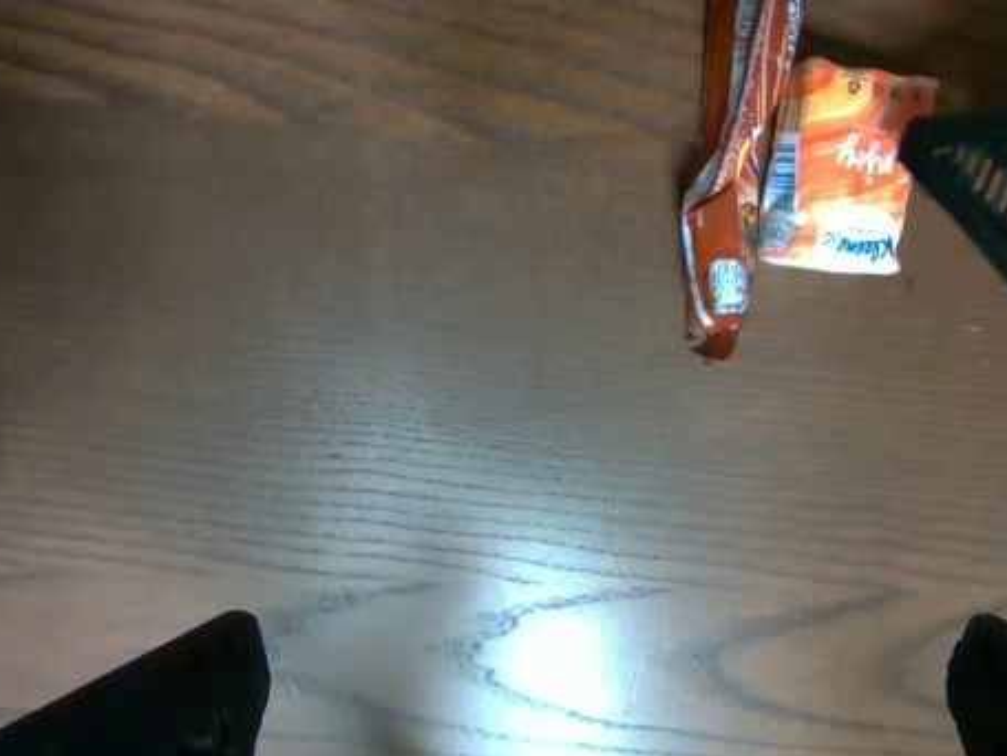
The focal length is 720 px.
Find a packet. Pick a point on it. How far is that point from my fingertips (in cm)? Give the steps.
Where the fingertips would meet: pixel (600, 653), depth ≈ 9.5 cm
Packet: pixel (838, 177), depth ≈ 26.1 cm
Forward = object depth − fingertip depth = 26.1 − 9.5 = 16.6 cm
Right of the fingertips ≈ 8.5 cm
Down from the fingertips ≈ -11.4 cm
Straight-line distance = √(forward² + right² + down²) = √(16.6² + 8.5² + (-11.4)²) = 21.9 cm
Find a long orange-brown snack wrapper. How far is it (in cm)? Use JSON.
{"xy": [725, 242], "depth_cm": 25.4}
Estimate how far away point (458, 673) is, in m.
0.321
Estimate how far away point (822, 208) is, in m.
0.263
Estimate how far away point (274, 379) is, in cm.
28.1
